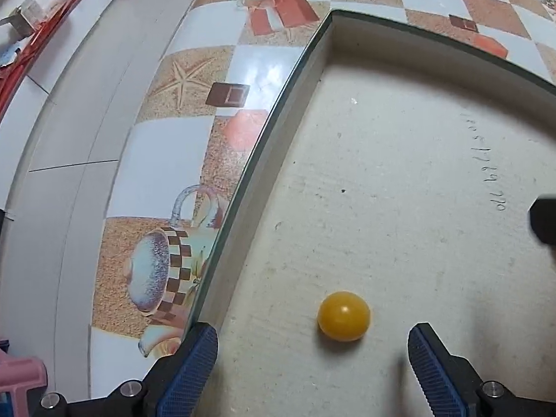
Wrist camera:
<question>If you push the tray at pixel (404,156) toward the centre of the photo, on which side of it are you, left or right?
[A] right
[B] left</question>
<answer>[A]</answer>
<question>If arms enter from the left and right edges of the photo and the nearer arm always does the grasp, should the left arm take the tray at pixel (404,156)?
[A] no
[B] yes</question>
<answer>[A]</answer>
